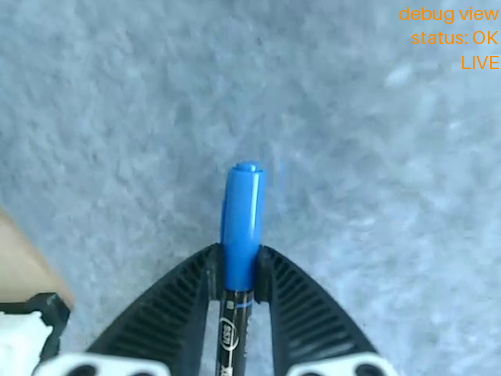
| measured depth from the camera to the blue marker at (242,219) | 12 cm |
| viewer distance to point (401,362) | 14 cm |
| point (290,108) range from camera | 12 cm |
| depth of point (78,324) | 14 cm |
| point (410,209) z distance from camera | 13 cm |
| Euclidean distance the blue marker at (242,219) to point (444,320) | 9 cm |
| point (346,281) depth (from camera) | 14 cm |
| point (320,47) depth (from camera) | 12 cm |
